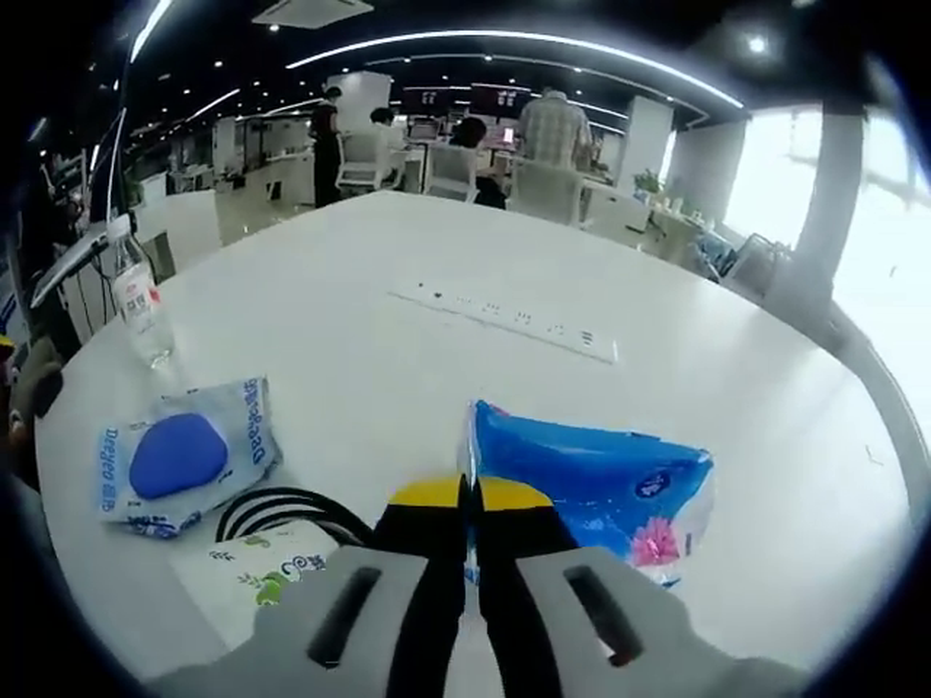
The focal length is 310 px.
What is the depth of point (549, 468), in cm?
11.4
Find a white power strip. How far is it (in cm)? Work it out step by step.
Location: (521, 320)
Edge pixels: (407, 286), (616, 350)
Size in pixels = √((616 - 407)² + (350 - 286)²) = 219 px
Actual size ≈ 28.7 cm
Depth = focal length · actual size / size in pixels = 310 · 28.7 / 219 = 40.6 cm
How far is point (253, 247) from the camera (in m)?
0.48
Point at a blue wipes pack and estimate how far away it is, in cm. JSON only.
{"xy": [632, 493], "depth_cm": 11.6}
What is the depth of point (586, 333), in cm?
37.3
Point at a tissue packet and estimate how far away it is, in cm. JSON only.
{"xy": [234, 407], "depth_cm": 20.1}
